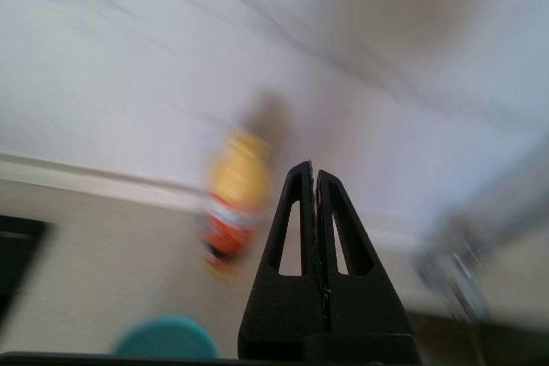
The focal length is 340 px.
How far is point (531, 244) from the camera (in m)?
0.482
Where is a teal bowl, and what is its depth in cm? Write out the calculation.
Pixel: (166, 338)
Endpoints: (124, 335), (211, 337)
Span in the image = √((211 - 124)² + (337 - 335)²) = 87 px
Physical span ≈ 9.5 cm
Depth = focal length × physical span / span in the image = 340 × 9.5 / 87 = 37.1 cm
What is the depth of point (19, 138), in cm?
40.2
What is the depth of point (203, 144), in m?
0.384
